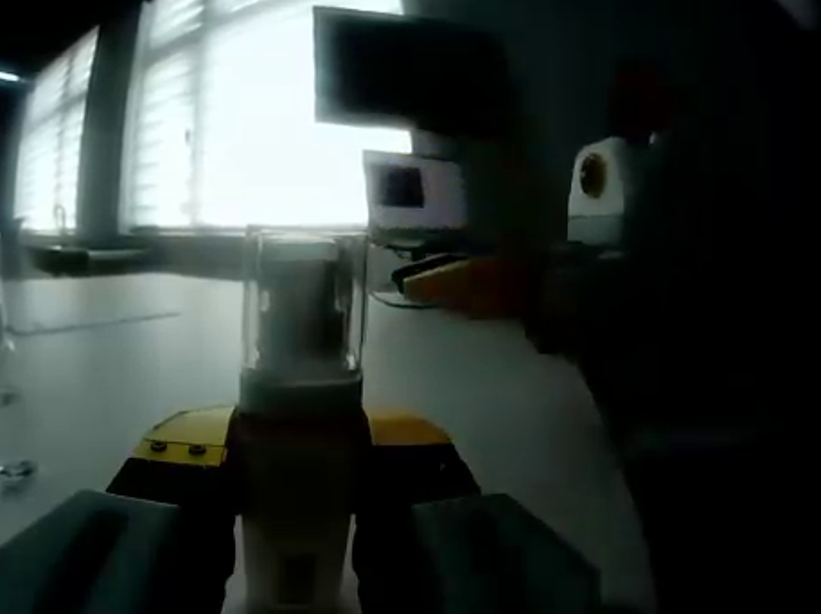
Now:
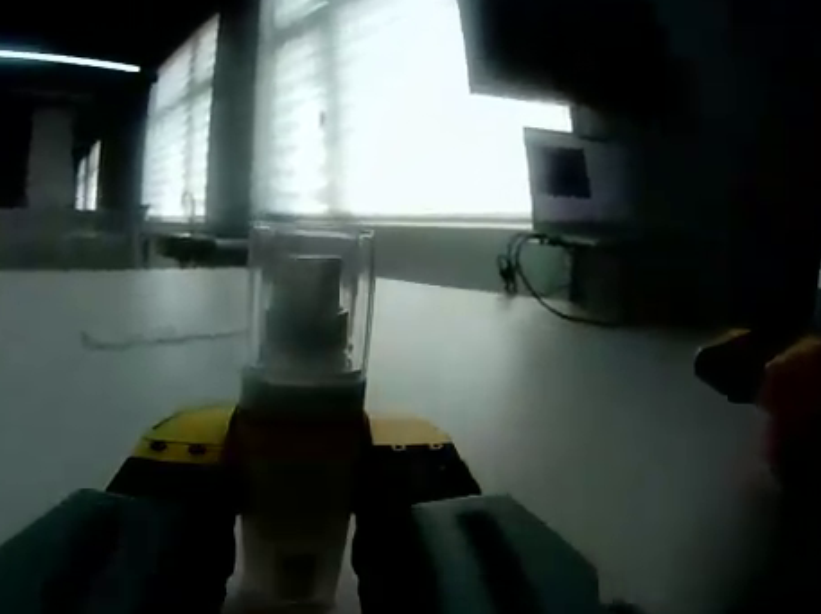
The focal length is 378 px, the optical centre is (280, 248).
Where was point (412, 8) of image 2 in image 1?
[279, 35]
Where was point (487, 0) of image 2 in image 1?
[339, 41]
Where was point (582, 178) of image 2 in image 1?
[417, 191]
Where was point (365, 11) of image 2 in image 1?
[235, 37]
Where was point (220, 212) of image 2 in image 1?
[89, 225]
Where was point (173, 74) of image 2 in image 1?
[48, 86]
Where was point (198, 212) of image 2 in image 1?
[68, 225]
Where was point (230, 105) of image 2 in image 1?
[104, 119]
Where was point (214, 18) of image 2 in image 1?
[93, 32]
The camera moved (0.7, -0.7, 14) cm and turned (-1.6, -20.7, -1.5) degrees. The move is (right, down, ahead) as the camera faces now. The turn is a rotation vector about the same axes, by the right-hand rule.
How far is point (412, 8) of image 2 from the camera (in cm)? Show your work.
Same point in image 1: (279, 35)
Lens distortion: too large to triangulate
Estimated depth ~ 134.7 cm
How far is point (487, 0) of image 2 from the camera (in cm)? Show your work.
Same point in image 1: (339, 41)
Lens distortion: too large to triangulate
Estimated depth ~ 64.6 cm
